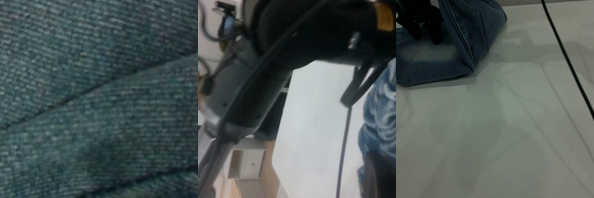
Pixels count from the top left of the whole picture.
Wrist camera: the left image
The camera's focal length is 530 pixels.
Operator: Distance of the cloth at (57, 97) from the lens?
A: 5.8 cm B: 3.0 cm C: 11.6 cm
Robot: C: 11.6 cm
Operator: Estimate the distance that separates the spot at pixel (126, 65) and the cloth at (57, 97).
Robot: 1.6 cm
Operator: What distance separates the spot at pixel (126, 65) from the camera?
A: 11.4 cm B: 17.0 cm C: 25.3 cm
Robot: A: 11.4 cm
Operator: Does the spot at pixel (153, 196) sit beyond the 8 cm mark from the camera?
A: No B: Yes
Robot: B: Yes
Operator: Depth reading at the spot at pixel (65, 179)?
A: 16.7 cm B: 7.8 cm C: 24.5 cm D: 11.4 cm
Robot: D: 11.4 cm
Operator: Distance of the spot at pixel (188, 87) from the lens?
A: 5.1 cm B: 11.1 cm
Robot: B: 11.1 cm
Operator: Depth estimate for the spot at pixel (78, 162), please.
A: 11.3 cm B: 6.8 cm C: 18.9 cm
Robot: A: 11.3 cm
